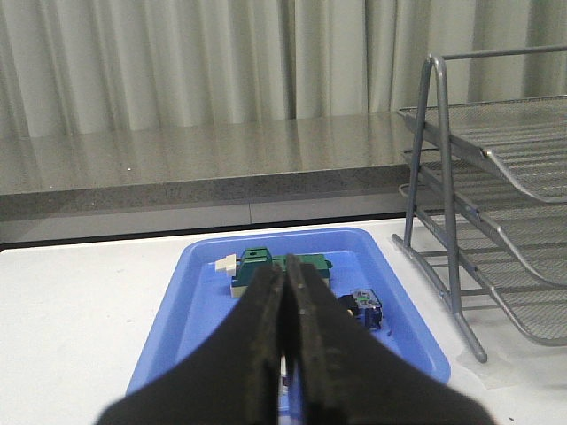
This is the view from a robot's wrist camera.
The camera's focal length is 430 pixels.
Let me check the distance from the point at (8, 73) to the point at (135, 112). In m, please.
roughly 0.39 meters
Let me check the distance from the point at (488, 266) to the point at (152, 116). In m, please.
roughly 1.07 meters
Let me check the distance from the point at (308, 219) to the point at (217, 218). In m, please.
roughly 0.16 meters
Tell me the distance from the viewpoint to the point at (308, 219). In m, please.
roughly 0.75 meters
For my depth test, please say which of the point at (135, 112) and the point at (488, 266) is the farther object.
the point at (135, 112)
